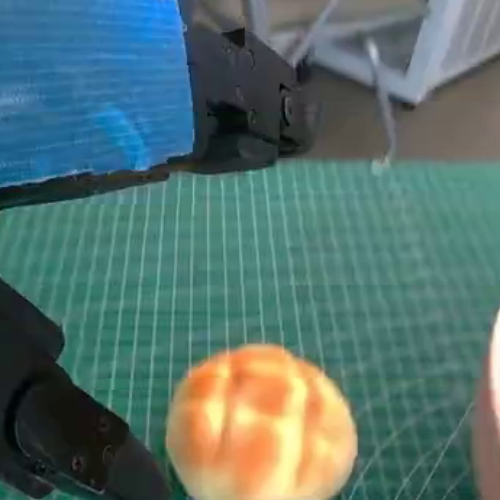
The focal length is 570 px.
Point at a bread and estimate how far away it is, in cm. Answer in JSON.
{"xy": [261, 428], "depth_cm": 21.7}
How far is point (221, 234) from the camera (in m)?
0.353
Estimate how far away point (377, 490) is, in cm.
25.0
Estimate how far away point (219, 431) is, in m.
0.218
